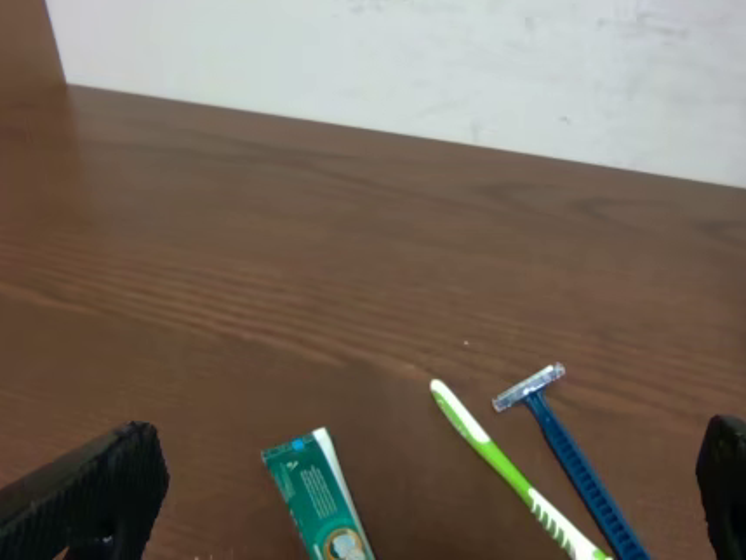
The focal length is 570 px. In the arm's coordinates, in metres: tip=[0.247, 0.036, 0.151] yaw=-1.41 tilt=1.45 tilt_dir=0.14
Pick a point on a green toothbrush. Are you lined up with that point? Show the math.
Green toothbrush: pixel (562, 531)
Where the gripper would land if lowered straight down: below the image
Offset right in the image ≈ 0.080 m
Offset up in the image ≈ 0.077 m
Image right, in the arm's axes = (cos(yaw), sin(yaw)) = (cos(-1.41), sin(-1.41)) = (0.160, -0.987)
Image up, in the arm's axes = (-sin(yaw), cos(yaw)) = (0.987, 0.160)
Move = offset right × image right + offset up × image up = 0.080 × (0.160, -0.987) + 0.077 × (0.987, 0.160) = (0.089, -0.067) m
Target = tip + move = (0.247, 0.036) + (0.089, -0.067) = (0.336, -0.031) m
Distance to move = √(0.089² + (-0.067)²) = 0.111 m
Lined up (within 0.02 m)? 0.111 ≥ 0.02, so no
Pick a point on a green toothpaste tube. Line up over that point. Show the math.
Green toothpaste tube: pixel (303, 465)
Where the gripper would land if lowered straight down: below the image
Offset right in the image ≈ -0.037 m
Offset up in the image ≈ 0.104 m
Image right, in the arm's axes = (cos(yaw), sin(yaw)) = (cos(-1.41), sin(-1.41)) = (0.160, -0.987)
Image up, in the arm's axes = (-sin(yaw), cos(yaw)) = (0.987, 0.160)
Move = offset right × image right + offset up × image up = -0.037 × (0.160, -0.987) + 0.104 × (0.987, 0.160) = (0.097, 0.053) m
Target = tip + move = (0.247, 0.036) + (0.097, 0.053) = (0.344, 0.089) m
Distance to move = √(0.097² + 0.053²) = 0.111 m
Lined up before the move (within 0.02 m)? 0.111 ≥ 0.02, so no
